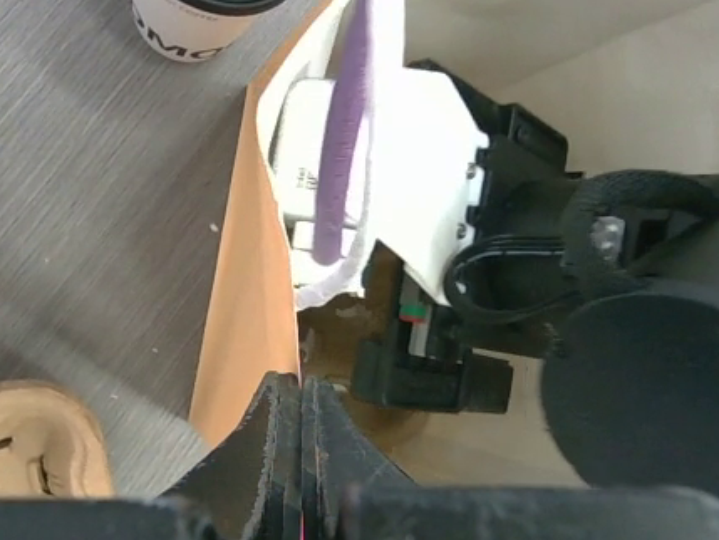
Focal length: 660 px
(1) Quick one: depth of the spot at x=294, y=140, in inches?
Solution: 7.2
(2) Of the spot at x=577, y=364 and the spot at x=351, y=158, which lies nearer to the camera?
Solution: spot at x=577, y=364
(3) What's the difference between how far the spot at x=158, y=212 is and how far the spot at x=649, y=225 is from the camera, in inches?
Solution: 7.4
